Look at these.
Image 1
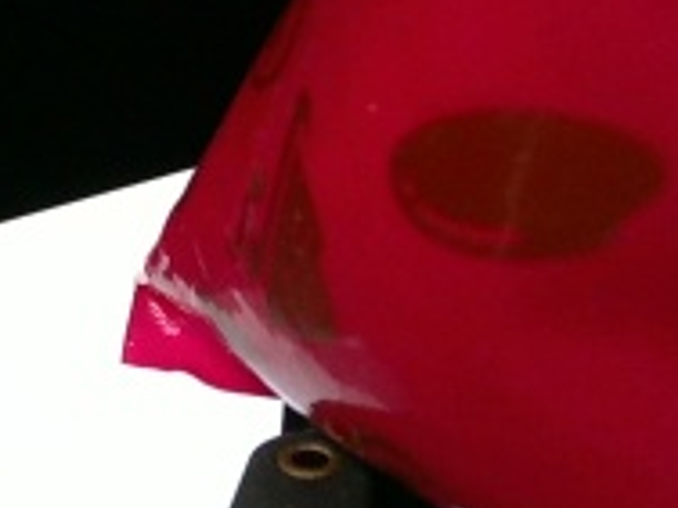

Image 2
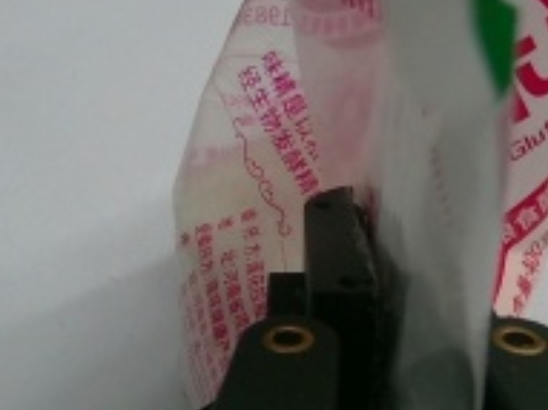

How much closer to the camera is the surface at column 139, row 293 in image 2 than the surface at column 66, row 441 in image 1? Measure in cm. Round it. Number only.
6
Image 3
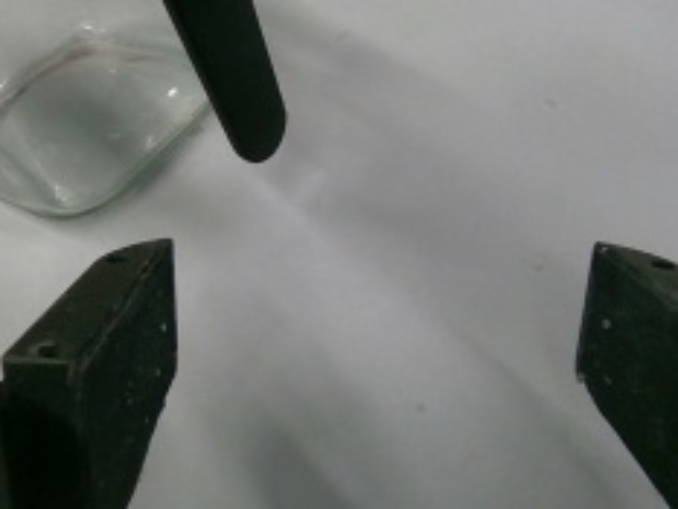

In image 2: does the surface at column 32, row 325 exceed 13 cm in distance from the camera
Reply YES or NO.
YES.
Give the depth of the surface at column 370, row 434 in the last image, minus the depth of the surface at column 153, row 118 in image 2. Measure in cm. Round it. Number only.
-15
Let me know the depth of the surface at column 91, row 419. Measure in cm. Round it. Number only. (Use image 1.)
27
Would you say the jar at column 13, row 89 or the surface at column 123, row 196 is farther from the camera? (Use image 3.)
jar at column 13, row 89
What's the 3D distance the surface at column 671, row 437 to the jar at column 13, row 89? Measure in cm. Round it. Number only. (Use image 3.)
19
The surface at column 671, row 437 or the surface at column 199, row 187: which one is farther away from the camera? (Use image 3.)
surface at column 199, row 187
